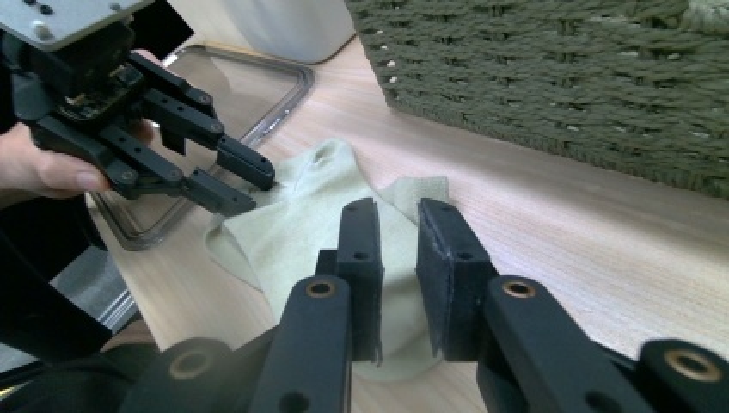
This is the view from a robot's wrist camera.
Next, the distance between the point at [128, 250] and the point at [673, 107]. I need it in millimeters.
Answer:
Around 315 mm.
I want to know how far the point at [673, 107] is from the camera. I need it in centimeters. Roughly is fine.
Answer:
Around 13 cm.
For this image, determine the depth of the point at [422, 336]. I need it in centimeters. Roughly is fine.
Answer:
Around 14 cm.
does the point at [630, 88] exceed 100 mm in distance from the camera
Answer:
Yes.
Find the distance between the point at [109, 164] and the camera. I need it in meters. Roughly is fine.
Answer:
Around 0.19 m.
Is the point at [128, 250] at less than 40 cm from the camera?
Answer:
Yes.
